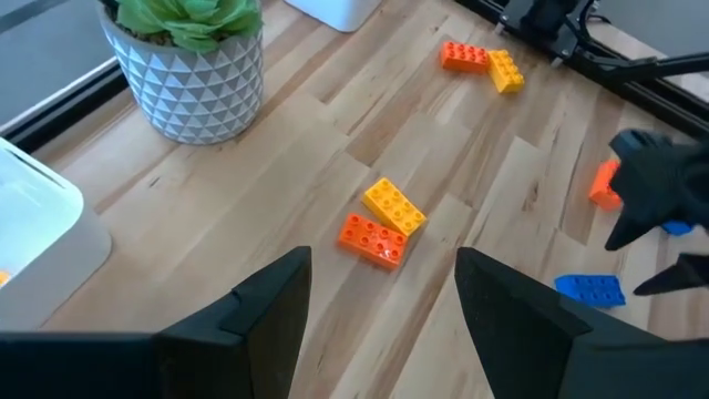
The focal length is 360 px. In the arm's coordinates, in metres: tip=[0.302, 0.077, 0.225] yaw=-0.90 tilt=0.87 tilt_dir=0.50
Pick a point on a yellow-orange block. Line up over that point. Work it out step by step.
Yellow-orange block: pixel (384, 201)
Where the gripper would land: (316, 352)
Error right in the image ≈ 0.061 m
Error up in the image ≈ 0.144 m
Image right, in the arm's axes = (cos(yaw), sin(yaw)) = (cos(-0.90), sin(-0.90)) = (0.622, -0.783)
Image up, in the arm's axes = (-sin(yaw), cos(yaw)) = (0.783, 0.622)
Move = error right × image right + error up × image up = 0.061 × (0.622, -0.783) + 0.144 × (0.783, 0.622) = (0.151, 0.042) m
Goal = tip + move = (0.302, 0.077) + (0.151, 0.042) = (0.453, 0.119) m
Distance to move = √(0.151² + 0.042²) = 0.157 m
Lined up before the move (within 0.02 m)? 0.157 ≥ 0.02, so no
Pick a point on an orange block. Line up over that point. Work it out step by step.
Orange block: pixel (368, 238)
Where the gripper would land: (316, 352)
Error right in the image ≈ 0.043 m
Error up in the image ≈ 0.101 m
Image right, in the arm's axes = (cos(yaw), sin(yaw)) = (cos(-0.90), sin(-0.90)) = (0.622, -0.783)
Image up, in the arm's axes = (-sin(yaw), cos(yaw)) = (0.783, 0.622)
Move = error right × image right + error up × image up = 0.043 × (0.622, -0.783) + 0.101 × (0.783, 0.622) = (0.106, 0.029) m
Goal = tip + move = (0.302, 0.077) + (0.106, 0.029) = (0.408, 0.106) m
Distance to move = √(0.106² + 0.029²) = 0.110 m
Lined up before the move (within 0.02 m)? 0.110 ≥ 0.02, so no
